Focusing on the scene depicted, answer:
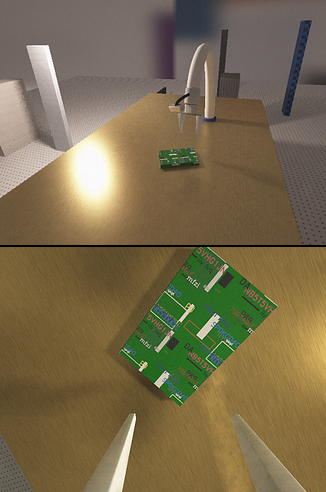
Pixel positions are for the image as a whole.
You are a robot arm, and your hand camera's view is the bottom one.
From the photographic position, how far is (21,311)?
11.29 inches

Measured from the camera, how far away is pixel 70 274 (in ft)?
0.844

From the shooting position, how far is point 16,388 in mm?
321

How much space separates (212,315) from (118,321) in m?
0.145

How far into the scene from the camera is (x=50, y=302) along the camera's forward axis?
0.273 meters

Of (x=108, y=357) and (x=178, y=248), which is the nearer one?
(x=178, y=248)

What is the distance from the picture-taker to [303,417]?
230mm

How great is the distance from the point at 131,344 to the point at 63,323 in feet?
0.445

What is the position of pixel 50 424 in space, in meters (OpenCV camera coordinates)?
(-0.223, 0.109, 0.320)

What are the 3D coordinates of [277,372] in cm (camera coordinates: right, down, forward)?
(16.1, 0.4, 22.6)

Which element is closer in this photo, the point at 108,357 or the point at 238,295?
the point at 238,295

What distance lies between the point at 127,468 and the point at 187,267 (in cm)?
34.7

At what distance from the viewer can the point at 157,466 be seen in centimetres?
29.1

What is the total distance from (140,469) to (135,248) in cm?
36.6

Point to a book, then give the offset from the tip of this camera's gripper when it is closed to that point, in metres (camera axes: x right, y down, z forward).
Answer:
[195,324], offset (0.025, -0.105, 0.063)

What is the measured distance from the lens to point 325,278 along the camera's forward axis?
0.197 meters

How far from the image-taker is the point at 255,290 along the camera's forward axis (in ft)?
0.647
